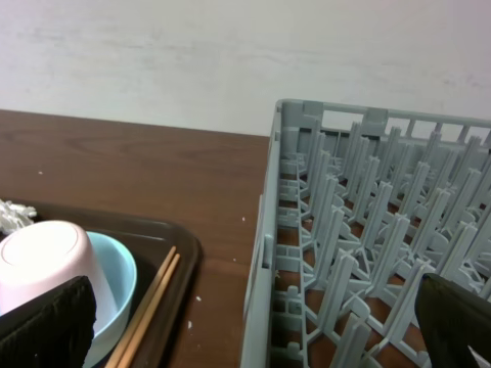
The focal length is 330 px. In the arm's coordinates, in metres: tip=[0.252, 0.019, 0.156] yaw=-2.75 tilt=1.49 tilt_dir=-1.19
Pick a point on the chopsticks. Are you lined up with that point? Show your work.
Chopsticks: pixel (153, 303)
Spot straight below the gripper: below the image
Error right in the image ≈ -0.074 m
Error up in the image ≈ 0.131 m
Image right, in the arm's axes = (cos(yaw), sin(yaw)) = (cos(-2.75), sin(-2.75)) = (-0.924, -0.382)
Image up, in the arm's axes = (-sin(yaw), cos(yaw)) = (0.382, -0.924)
Move = error right × image right + error up × image up = -0.074 × (-0.924, -0.382) + 0.131 × (0.382, -0.924) = (0.118, -0.093) m
Target = tip + move = (0.252, 0.019) + (0.118, -0.093) = (0.370, -0.074) m
Length of the move = √(0.118² + (-0.093)²) = 0.150 m
Lined up (within 0.02 m)? 0.150 ≥ 0.02, so no
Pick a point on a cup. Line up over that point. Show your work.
Cup: pixel (36, 262)
Spot straight below the gripper: below the image
Error right in the image ≈ -0.128 m
Error up in the image ≈ 0.088 m
Image right, in the arm's axes = (cos(yaw), sin(yaw)) = (cos(-2.75), sin(-2.75)) = (-0.924, -0.382)
Image up, in the arm's axes = (-sin(yaw), cos(yaw)) = (0.382, -0.924)
Move = error right × image right + error up × image up = -0.128 × (-0.924, -0.382) + 0.088 × (0.382, -0.924) = (0.152, -0.032) m
Target = tip + move = (0.252, 0.019) + (0.152, -0.032) = (0.404, -0.013) m
Length of the move = √(0.152² + (-0.032)²) = 0.155 m
Lined up before moving (within 0.02 m)? 0.155 ≥ 0.02, so no
